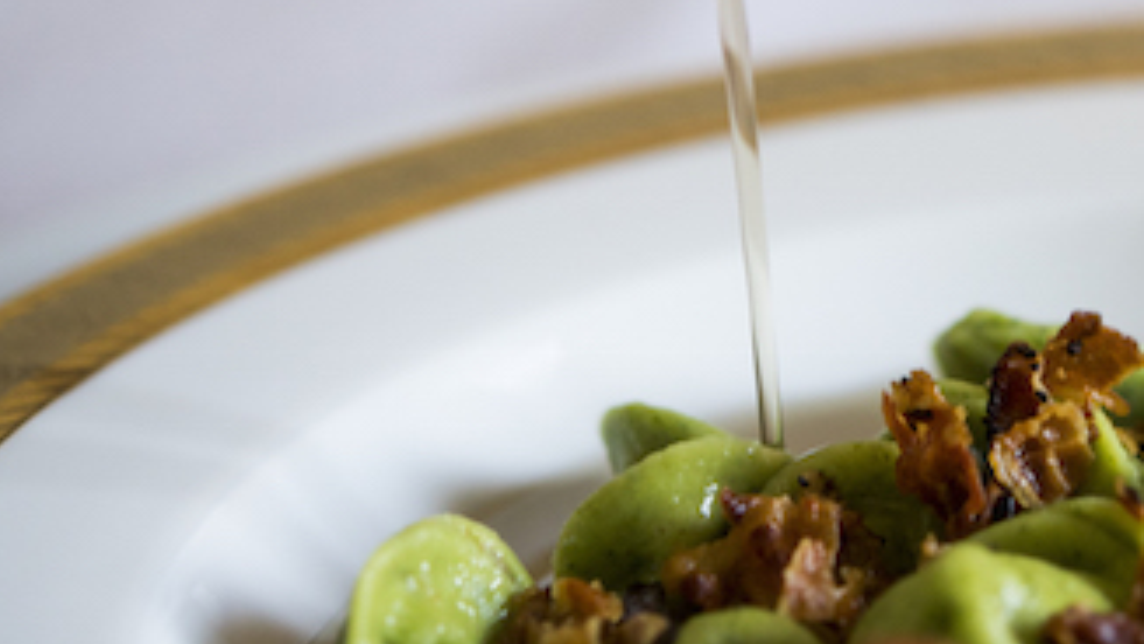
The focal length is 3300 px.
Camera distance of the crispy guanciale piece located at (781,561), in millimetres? The crispy guanciale piece located at (781,561) sits about 318 mm away.
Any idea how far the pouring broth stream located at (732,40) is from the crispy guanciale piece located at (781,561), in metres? 0.056 m or so.
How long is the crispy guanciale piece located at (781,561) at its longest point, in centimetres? Around 2.0 cm, longest side.
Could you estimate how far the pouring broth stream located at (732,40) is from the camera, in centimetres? 34.5 cm.
